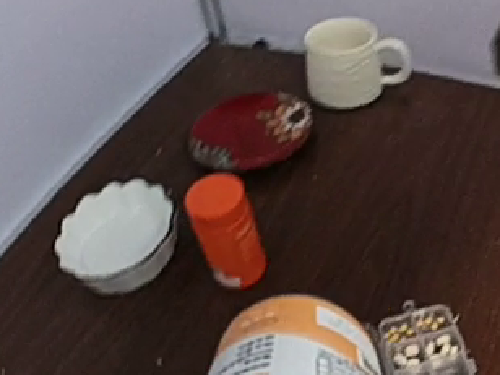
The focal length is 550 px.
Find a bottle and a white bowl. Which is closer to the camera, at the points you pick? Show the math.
Bottle: at (219, 210), depth ≈ 45.5 cm
White bowl: at (116, 242), depth ≈ 59.4 cm
Compare the depths: 45.5 < 59.4
Answer: bottle
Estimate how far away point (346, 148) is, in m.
0.635
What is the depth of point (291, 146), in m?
0.629
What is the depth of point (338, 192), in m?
0.593
